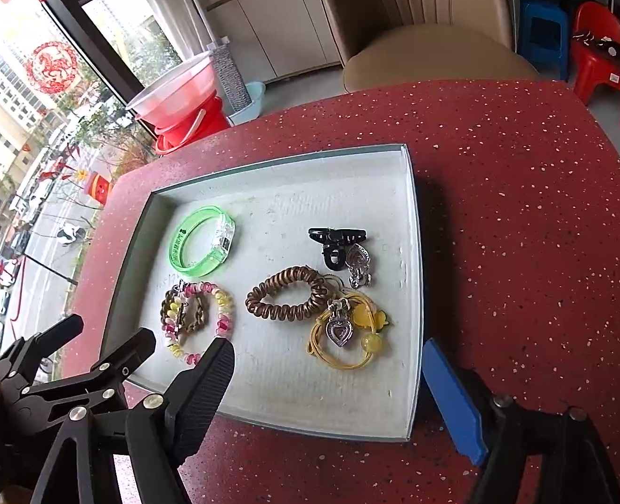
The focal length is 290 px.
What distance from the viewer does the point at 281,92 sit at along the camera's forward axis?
1419 mm

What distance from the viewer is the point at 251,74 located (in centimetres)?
139.9

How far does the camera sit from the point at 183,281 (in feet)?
0.831

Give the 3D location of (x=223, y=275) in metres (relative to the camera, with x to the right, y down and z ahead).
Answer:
(-0.078, 0.020, 0.254)

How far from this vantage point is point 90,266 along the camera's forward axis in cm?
36.8

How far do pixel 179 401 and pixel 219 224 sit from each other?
21.2 centimetres

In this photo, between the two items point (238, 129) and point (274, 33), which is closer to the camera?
point (238, 129)

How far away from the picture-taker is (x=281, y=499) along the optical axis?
15.3 centimetres

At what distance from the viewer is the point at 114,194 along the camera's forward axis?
1.448 ft

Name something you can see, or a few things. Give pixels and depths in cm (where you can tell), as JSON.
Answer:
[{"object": "heart pendant", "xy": [345, 331], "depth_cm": 19.2}, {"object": "pink-and-yellow bead bracelet", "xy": [222, 317]}, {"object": "shallow white tray", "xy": [288, 171], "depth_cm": 26.2}, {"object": "blue stool", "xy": [542, 34]}, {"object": "green bangle", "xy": [201, 242]}, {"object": "brown coil hair tie", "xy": [288, 301]}]

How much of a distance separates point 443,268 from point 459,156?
11.7 centimetres

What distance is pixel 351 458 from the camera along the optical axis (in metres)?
0.156

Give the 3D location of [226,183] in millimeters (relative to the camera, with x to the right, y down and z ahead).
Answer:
(-87, -72, 287)

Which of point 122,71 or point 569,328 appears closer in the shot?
point 569,328

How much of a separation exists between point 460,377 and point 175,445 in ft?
0.304

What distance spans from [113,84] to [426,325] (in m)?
1.402

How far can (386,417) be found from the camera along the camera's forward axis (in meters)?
0.161

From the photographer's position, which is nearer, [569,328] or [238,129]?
[569,328]
